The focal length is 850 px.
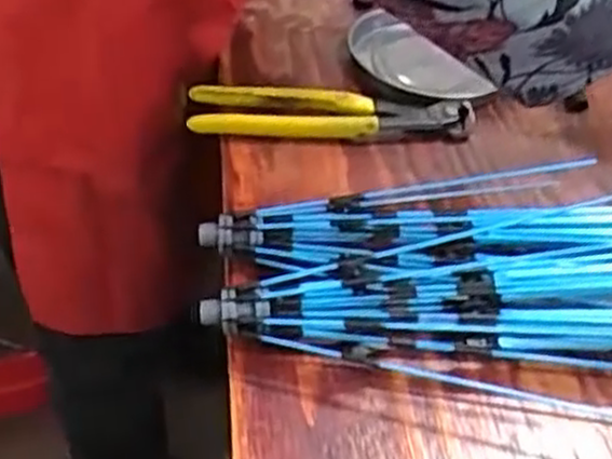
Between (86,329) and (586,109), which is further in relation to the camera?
(86,329)

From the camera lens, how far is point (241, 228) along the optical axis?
1.620 ft

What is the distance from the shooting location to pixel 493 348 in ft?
1.543

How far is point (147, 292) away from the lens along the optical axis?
2.658 ft

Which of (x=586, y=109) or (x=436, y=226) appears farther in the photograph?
(x=586, y=109)

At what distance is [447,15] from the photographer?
1.580 ft

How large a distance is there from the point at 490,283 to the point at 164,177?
354 millimetres

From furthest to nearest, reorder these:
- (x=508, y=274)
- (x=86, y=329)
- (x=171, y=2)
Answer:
(x=86, y=329) → (x=171, y=2) → (x=508, y=274)

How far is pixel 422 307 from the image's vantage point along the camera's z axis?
463 millimetres

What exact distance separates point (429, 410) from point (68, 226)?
1.362 feet

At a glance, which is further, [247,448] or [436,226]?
[436,226]

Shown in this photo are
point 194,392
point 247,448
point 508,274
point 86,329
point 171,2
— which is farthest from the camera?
point 194,392

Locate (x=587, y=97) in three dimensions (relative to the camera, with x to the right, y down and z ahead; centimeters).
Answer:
(22.5, -10.5, 68.6)

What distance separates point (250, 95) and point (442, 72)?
16.7 centimetres

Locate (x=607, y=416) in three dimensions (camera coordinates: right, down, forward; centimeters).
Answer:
(16.2, 10.1, 46.6)

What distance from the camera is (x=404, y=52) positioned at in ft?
2.374

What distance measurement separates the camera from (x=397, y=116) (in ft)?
2.069

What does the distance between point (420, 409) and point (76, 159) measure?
1.188ft

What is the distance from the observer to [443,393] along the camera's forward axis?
1.519ft

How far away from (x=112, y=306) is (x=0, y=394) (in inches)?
16.90

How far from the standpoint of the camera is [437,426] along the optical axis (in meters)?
0.448

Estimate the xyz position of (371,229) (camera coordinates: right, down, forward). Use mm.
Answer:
(39, 0, 502)

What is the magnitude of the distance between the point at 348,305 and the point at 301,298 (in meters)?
0.025
